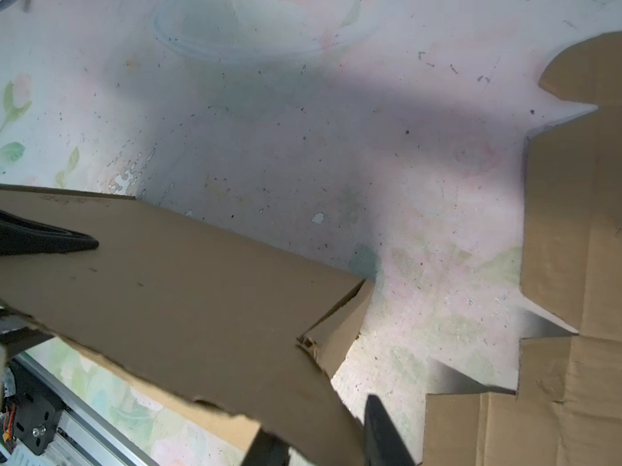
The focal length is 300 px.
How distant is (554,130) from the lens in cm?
22.8

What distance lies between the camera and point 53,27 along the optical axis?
0.415 meters

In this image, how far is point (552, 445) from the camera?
221mm

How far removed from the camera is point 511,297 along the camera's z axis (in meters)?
0.236

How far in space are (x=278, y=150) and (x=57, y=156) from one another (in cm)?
30.9

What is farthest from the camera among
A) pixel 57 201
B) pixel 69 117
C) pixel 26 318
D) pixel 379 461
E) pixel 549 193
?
pixel 69 117

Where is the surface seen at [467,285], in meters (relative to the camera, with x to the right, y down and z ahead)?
(0.129, 0.041, 0.247)

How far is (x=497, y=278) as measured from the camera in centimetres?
24.0

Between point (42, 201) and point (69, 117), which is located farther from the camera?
point (69, 117)

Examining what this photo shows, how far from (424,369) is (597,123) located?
0.222 metres

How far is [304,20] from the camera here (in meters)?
0.302

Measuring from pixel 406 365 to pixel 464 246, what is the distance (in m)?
0.107

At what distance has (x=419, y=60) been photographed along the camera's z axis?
0.266m

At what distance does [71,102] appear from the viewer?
400mm

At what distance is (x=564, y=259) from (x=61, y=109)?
0.566 m

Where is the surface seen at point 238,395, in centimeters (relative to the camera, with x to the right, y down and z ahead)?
(-2.1, 4.3, 8.7)

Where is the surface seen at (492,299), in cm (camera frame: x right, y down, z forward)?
(14.7, 5.0, 24.0)

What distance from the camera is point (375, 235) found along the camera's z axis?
0.272 m

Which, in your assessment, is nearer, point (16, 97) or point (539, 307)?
point (539, 307)

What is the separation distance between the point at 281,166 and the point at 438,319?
194 mm

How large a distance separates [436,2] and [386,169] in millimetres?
141

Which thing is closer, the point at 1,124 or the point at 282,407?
the point at 282,407

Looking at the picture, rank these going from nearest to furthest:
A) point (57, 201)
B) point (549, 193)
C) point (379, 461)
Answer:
point (379, 461) → point (549, 193) → point (57, 201)
